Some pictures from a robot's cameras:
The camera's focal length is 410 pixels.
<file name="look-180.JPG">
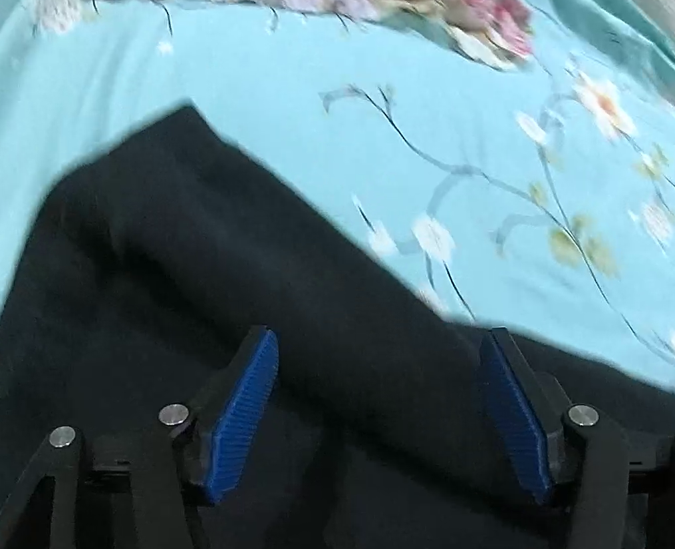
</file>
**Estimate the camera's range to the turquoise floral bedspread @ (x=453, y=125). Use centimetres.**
27.8 centimeters, roughly.

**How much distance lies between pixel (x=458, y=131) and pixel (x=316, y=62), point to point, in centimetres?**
roughly 11.6 centimeters

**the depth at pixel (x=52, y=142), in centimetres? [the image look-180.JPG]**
About 18.6 centimeters.

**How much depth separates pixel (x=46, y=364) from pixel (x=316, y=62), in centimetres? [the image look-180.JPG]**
Roughly 11.7 centimeters.

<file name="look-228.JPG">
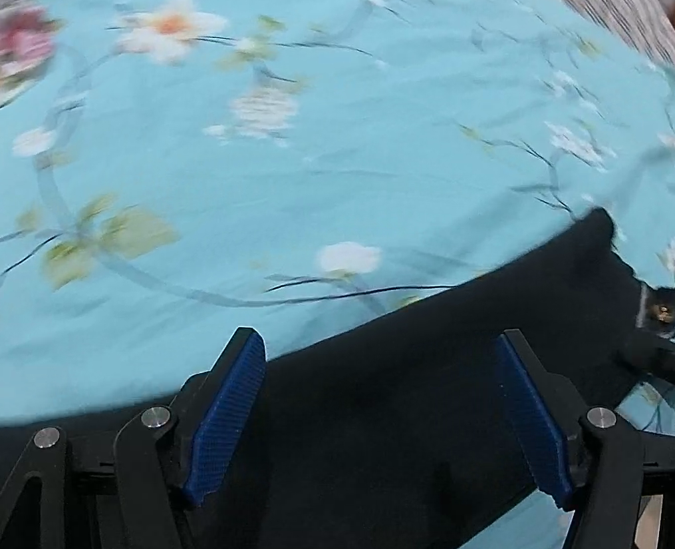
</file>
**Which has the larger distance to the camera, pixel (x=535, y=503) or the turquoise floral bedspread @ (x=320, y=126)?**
Looks like the turquoise floral bedspread @ (x=320, y=126).

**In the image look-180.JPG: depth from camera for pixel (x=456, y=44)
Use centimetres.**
Depth: 30.9 centimeters.

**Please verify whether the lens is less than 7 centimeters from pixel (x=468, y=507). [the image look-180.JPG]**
no

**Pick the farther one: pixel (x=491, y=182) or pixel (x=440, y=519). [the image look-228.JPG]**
Pixel (x=491, y=182) is the farther one.

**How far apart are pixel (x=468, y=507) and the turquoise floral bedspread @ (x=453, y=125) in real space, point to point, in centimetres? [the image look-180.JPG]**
Straight line: 25.0 centimeters.

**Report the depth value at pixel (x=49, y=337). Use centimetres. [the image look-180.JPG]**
The depth is 14.8 centimeters.

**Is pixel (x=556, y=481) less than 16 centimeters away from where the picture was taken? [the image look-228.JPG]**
yes

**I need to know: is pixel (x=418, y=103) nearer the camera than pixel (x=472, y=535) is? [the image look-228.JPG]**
no

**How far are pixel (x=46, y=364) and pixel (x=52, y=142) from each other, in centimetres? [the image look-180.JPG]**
They're about 12.5 centimeters apart.

